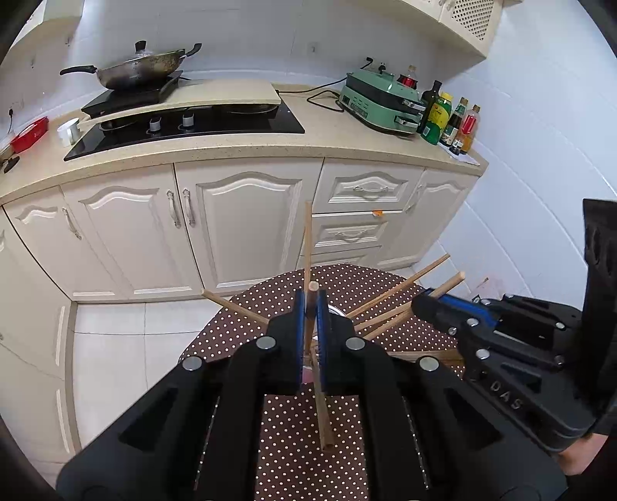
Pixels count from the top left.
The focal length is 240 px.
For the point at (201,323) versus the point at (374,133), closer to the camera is the point at (374,133).
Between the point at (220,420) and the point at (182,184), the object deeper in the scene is the point at (182,184).
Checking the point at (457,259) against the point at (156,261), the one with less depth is the point at (156,261).
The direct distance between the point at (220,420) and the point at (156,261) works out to 34.5 in.
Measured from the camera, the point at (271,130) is 23.5 in away.
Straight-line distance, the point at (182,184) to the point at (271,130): 11.0 in.
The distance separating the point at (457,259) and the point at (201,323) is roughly 51.9 in.
